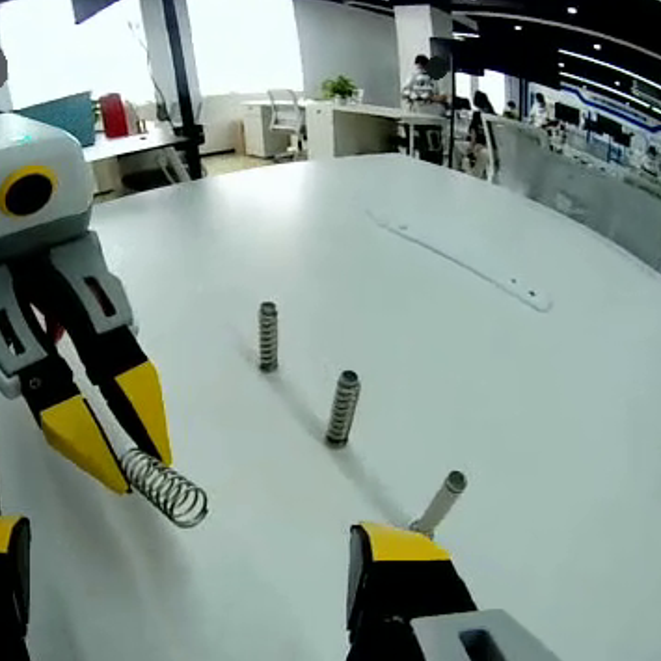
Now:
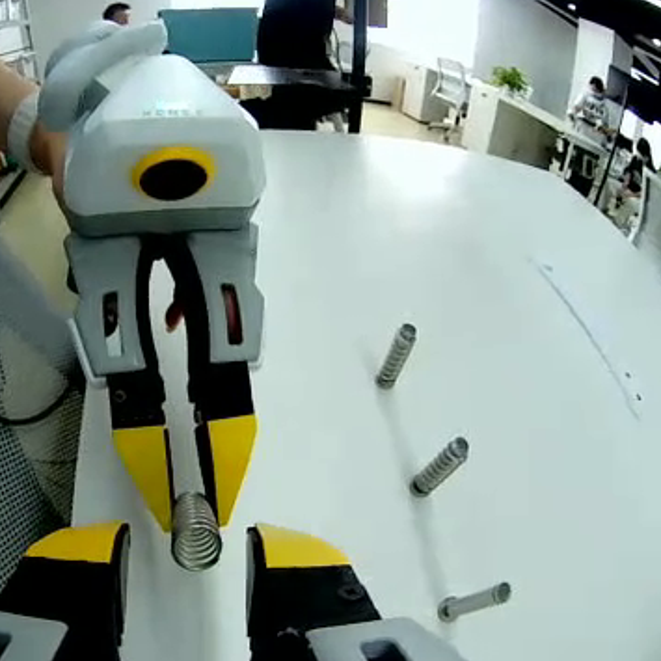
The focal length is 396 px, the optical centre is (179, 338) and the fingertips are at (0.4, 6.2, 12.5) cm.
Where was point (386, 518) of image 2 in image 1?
[314, 474]
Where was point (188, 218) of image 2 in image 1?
[46, 231]
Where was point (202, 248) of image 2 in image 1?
[60, 258]
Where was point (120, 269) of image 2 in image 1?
[1, 291]
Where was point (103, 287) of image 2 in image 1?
out of view
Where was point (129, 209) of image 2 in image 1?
out of view
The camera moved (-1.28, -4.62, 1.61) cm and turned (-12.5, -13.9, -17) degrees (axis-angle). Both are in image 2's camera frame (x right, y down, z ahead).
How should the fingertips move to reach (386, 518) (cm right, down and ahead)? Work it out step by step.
Match in image 1: (314, 474)
Lens distortion: too large to triangulate
Depth by eye: about 20.6 cm
Right of the camera: about 13.1 cm
Down from the camera: about 11.3 cm
From the fingertips = (right, down, depth) - fingertips = (13.1, 11.3, 20.6) - (0.4, 6.2, 12.5) = (12.7, 5.1, 8.1) cm
If I closed now, would that point be between the fingertips? no
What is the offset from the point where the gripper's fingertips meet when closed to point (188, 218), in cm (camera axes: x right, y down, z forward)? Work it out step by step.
Match in image 1: (46, 231)
Lens distortion: too large to triangulate
Depth by eye: about 15.0 cm
Right of the camera: about 0.4 cm
Down from the camera: about -4.7 cm
From the fingertips = (right, down, depth) - fingertips = (0.4, -4.7, 15.0) - (0.4, 6.2, 12.5) = (0.0, -10.9, 2.5) cm
If I closed now, would that point be between the fingertips? no
